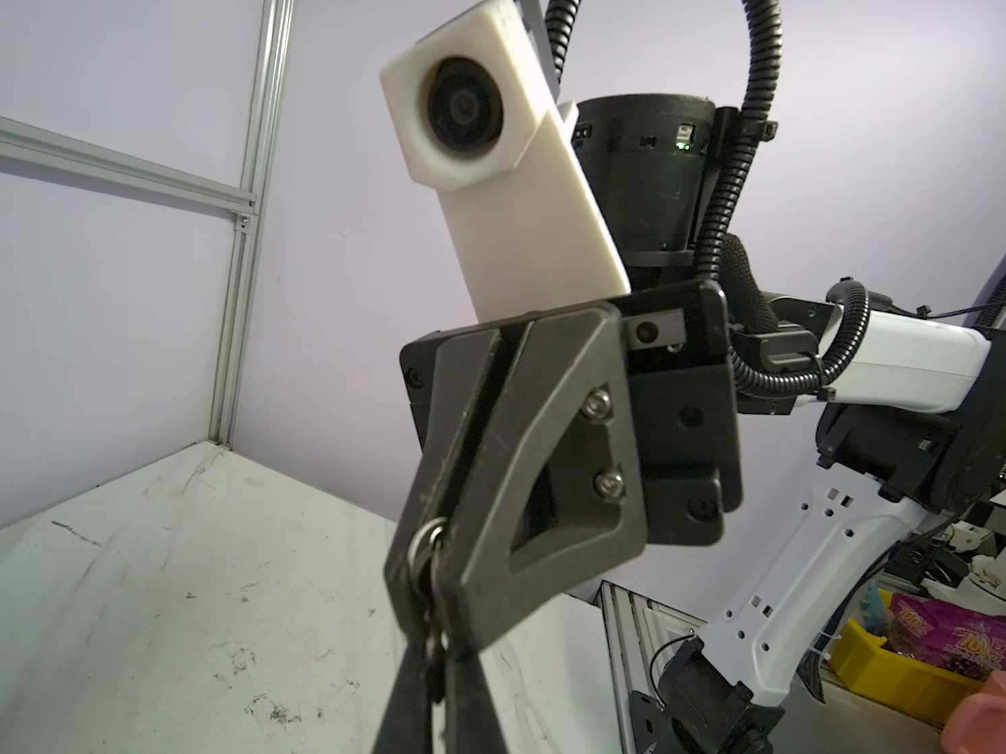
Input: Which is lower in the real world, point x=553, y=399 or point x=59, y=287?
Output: point x=59, y=287
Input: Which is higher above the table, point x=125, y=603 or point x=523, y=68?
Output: point x=523, y=68
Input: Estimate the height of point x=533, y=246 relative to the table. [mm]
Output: 410 millimeters
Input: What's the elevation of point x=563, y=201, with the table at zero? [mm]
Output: 422 millimeters
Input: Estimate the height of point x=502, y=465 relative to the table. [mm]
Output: 368 millimeters
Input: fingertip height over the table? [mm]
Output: 328 millimeters
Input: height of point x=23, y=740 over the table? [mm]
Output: 0 millimeters
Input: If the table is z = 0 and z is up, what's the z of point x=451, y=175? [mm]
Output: 420 millimeters
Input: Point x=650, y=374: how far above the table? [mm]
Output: 387 millimeters
